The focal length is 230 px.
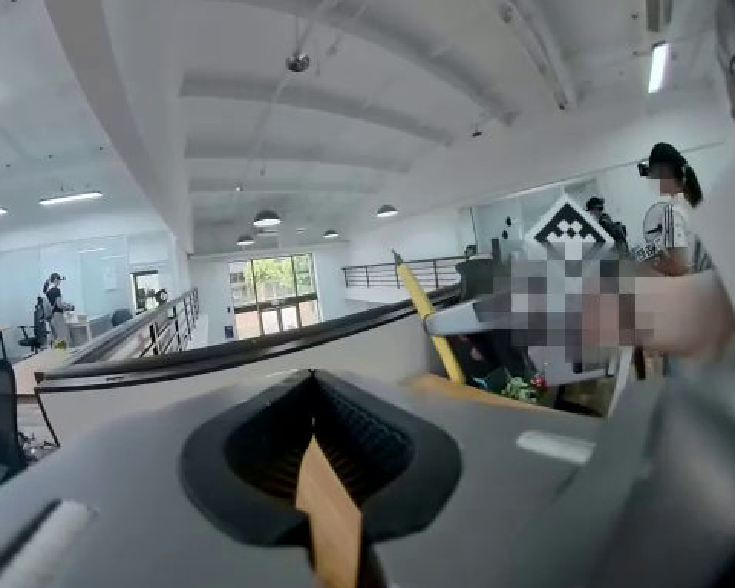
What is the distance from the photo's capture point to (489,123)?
4.434m

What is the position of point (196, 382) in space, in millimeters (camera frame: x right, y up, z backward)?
(-415, -239, -473)

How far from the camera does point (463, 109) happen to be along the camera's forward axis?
12.000 ft

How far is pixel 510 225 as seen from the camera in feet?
20.742

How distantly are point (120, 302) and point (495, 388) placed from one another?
5.475m

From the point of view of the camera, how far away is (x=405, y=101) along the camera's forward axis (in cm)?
326.4

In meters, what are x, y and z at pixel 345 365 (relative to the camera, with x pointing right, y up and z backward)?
(-0.068, -0.233, -0.748)

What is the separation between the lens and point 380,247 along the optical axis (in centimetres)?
670.4

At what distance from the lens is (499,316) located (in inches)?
8.08

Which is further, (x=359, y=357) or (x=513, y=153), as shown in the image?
(x=513, y=153)

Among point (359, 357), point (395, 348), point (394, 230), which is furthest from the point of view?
point (394, 230)

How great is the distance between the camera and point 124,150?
80.0 centimetres

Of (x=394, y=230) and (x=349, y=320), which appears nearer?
(x=349, y=320)

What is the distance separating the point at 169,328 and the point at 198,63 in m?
3.235

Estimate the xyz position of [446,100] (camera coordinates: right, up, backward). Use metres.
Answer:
(1.594, 3.383, -3.332)

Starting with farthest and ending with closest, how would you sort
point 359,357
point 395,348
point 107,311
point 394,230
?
point 394,230, point 107,311, point 395,348, point 359,357

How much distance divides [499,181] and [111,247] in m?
8.651

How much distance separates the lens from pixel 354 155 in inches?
190.77

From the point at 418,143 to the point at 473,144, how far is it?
1.425 meters

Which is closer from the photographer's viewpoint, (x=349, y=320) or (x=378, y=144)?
(x=349, y=320)

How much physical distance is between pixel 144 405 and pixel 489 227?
7961mm

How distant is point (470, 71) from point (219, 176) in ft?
17.156

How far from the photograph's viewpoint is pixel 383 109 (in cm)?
341.1
